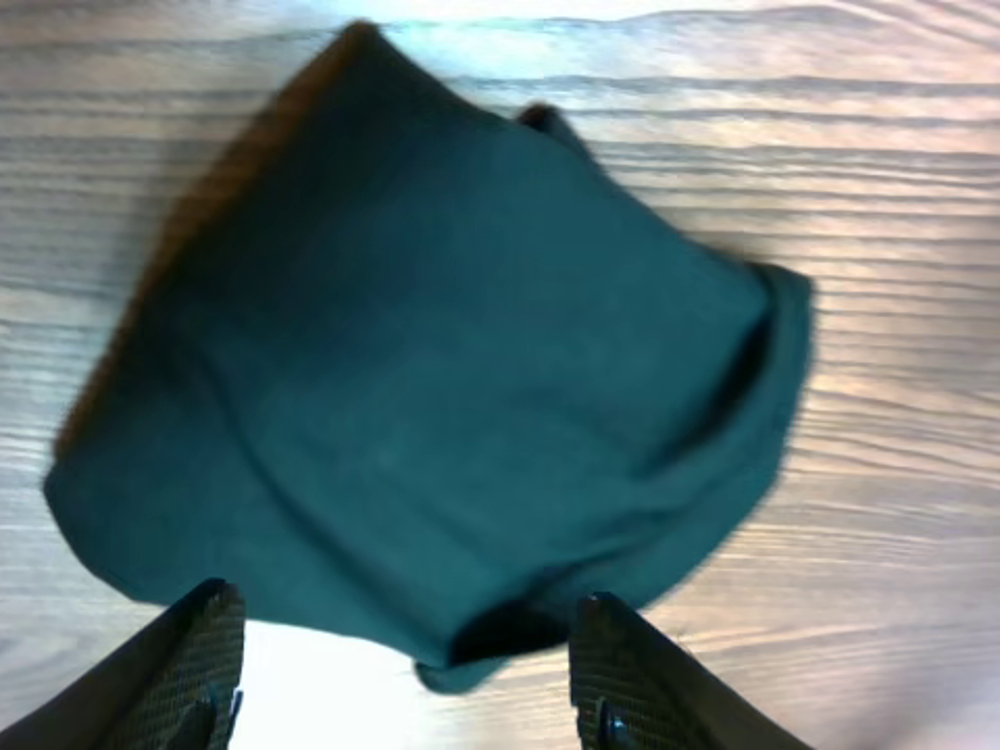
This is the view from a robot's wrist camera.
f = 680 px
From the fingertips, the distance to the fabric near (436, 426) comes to 13.6 centimeters.
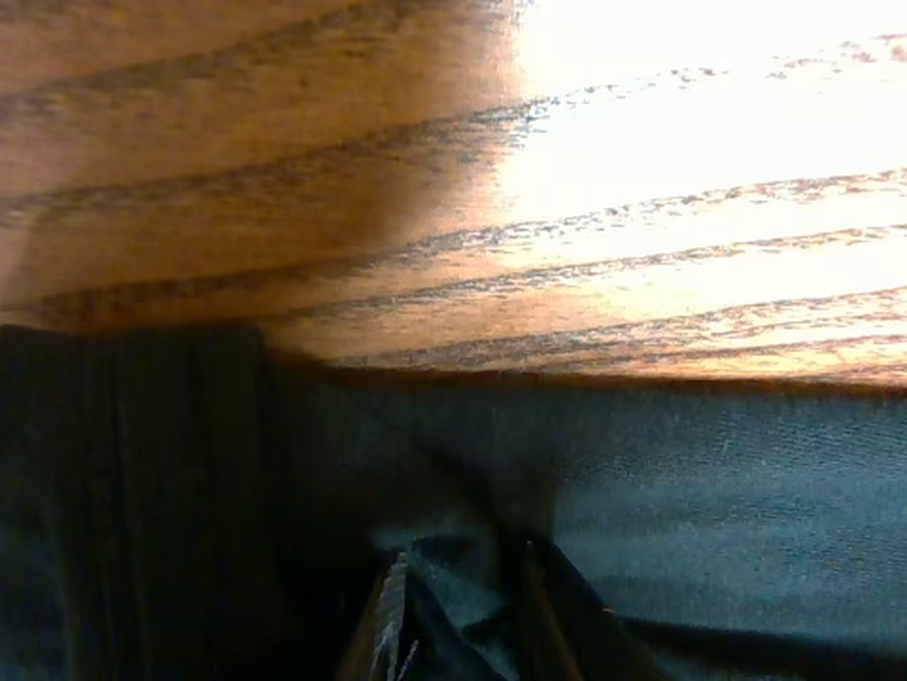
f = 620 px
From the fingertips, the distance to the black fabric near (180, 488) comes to 4.2 centimeters.
